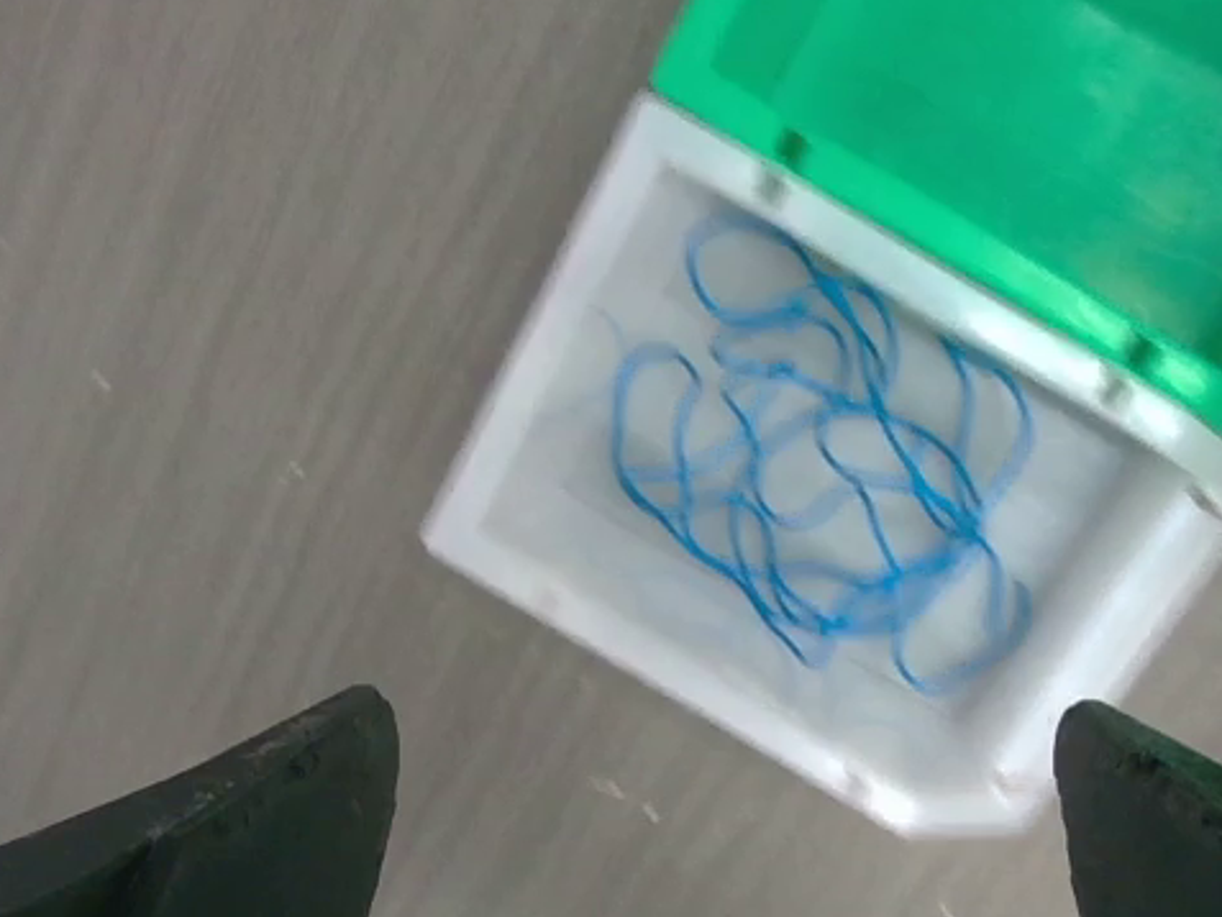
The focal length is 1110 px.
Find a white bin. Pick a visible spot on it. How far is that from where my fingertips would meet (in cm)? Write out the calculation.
Where the fingertips would meet: pixel (721, 713), depth ≈ 14.9 cm
White bin: pixel (1136, 495), depth ≈ 30.3 cm
Ahead = object depth − fingertip depth = 30.3 − 14.9 = 15.4 cm
Right of the fingertips ≈ 11.1 cm
Down from the fingertips ≈ -4.1 cm
Distance = √(ahead² + right² + down²) = √(15.4² + 11.1² + (-4.1)²) = 19.4 cm
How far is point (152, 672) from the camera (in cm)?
38.6
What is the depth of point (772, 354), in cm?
32.6
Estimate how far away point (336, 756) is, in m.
0.13
